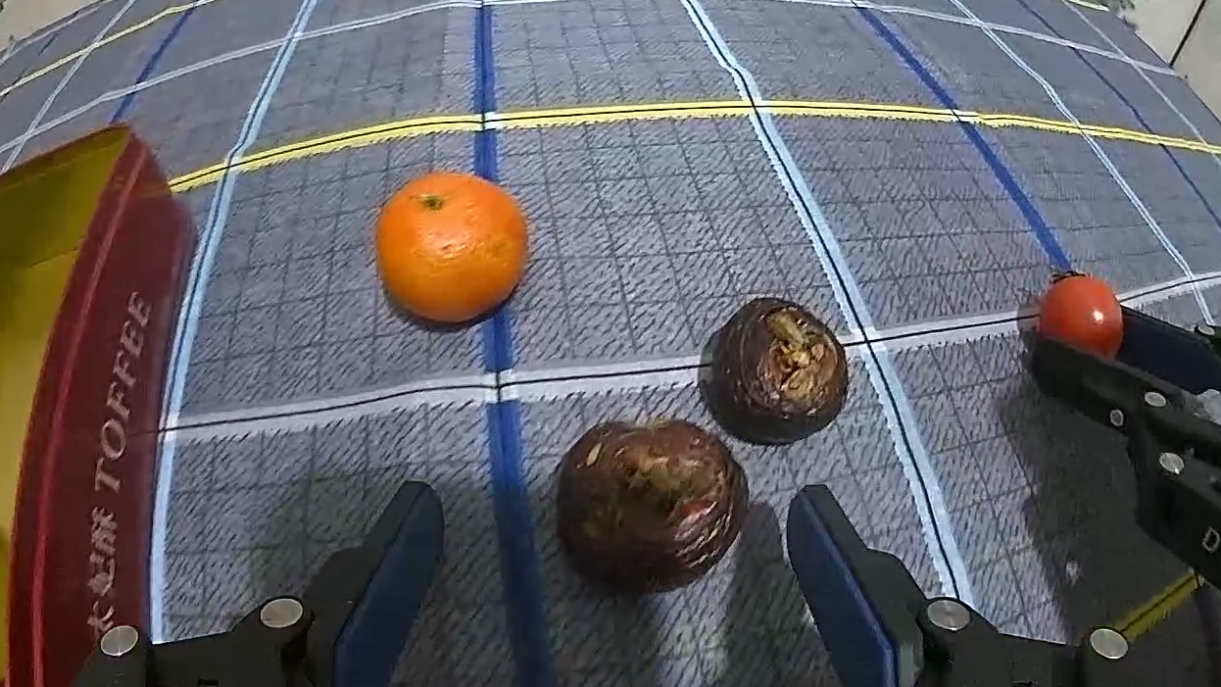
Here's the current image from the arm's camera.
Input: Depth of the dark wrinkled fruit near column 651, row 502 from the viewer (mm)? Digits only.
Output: 114
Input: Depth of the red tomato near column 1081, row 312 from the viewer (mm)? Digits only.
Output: 144
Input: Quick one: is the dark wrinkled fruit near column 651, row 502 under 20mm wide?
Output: no
